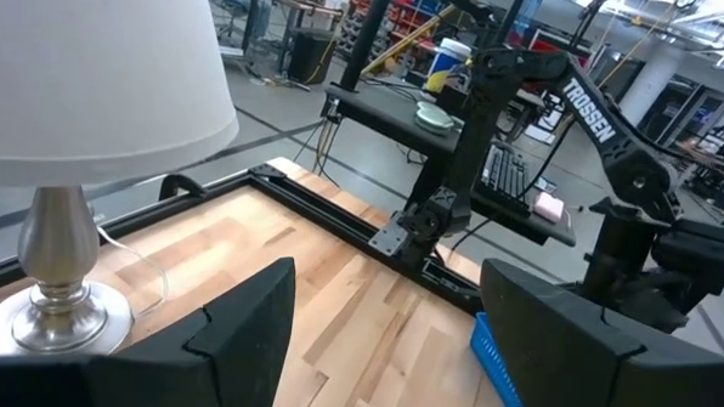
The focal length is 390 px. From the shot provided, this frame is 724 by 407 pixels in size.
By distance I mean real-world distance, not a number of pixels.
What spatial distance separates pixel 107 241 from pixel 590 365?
0.612 m

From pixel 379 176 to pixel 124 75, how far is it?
10.235 ft

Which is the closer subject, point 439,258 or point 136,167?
point 136,167

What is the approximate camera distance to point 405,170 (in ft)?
11.875

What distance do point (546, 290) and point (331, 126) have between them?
128.9 centimetres

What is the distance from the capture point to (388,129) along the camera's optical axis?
1.074m

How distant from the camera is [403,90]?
135.5 cm

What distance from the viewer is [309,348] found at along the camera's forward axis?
51.3 centimetres

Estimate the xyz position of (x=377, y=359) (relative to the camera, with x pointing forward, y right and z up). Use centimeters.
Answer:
(53.8, 2.1, -21.3)

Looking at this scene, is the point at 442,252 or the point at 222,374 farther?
the point at 442,252

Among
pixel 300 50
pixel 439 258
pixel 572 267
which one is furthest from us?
pixel 300 50

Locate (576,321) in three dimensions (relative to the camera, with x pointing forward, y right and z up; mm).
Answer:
(69, 38, -21)

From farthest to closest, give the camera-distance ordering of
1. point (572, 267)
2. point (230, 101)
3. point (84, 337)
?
point (572, 267) > point (84, 337) > point (230, 101)

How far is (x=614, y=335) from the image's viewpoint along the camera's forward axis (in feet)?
0.211

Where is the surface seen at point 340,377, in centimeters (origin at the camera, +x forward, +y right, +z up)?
(49.2, -2.7, -21.9)

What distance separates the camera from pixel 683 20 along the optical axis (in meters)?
4.614

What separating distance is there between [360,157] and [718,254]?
3.134 meters

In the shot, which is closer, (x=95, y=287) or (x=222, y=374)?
(x=222, y=374)

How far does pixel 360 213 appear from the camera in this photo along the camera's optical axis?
857 millimetres

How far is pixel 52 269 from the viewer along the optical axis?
33.2 centimetres

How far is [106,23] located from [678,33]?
6.204 m

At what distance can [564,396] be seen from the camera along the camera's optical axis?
7.2 centimetres

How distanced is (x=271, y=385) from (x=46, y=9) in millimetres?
211
